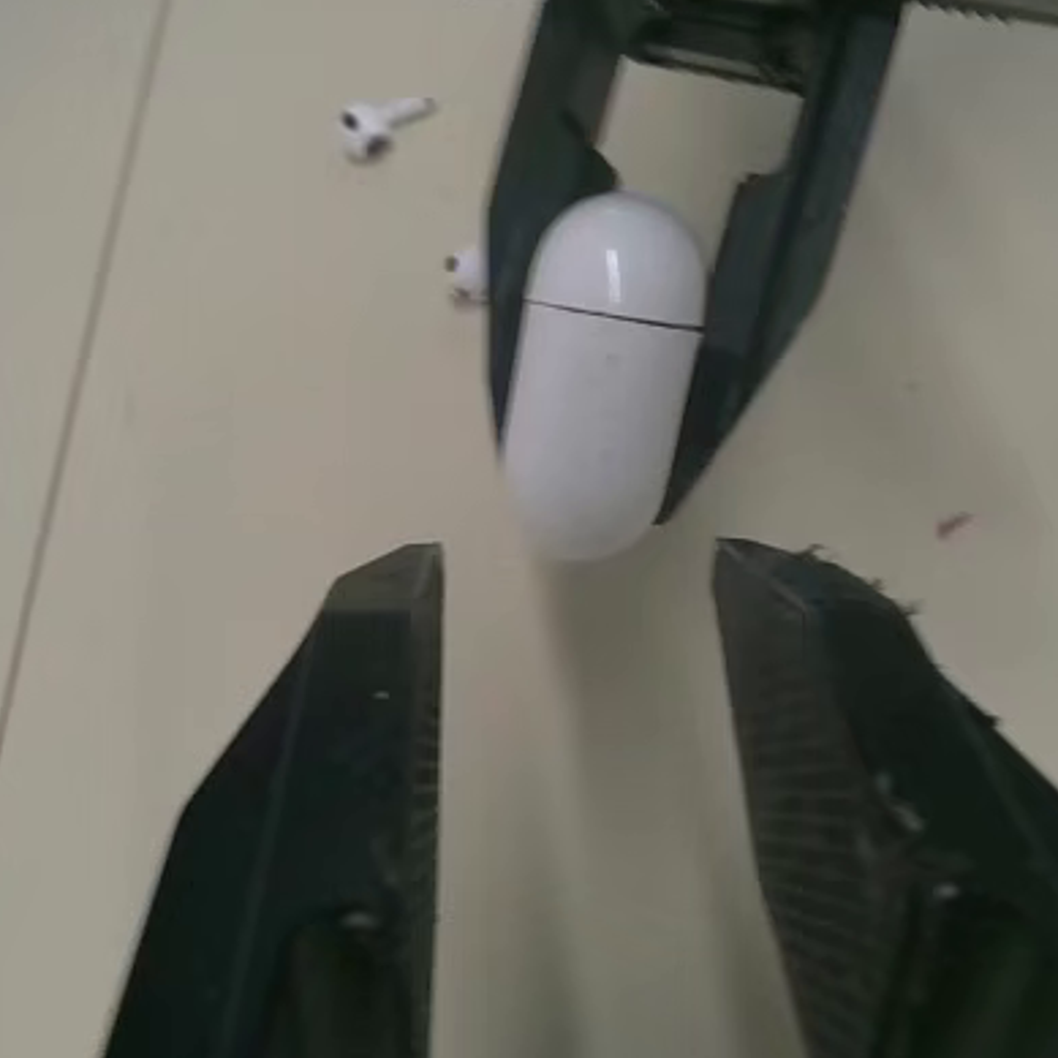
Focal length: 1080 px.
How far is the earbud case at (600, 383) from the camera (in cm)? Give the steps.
True size ≈ 4.6 cm
Opposite edges: (569, 559), (635, 195)
Apparent size = sqrt((635 - 569)^2 + (559 - 195)^2) = 370 px
Distance = focal length * true size / apparent size = 1080 * 4.6 / 370 = 13.4 cm
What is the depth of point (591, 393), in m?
0.127
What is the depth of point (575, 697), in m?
0.202
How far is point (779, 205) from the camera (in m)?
0.141
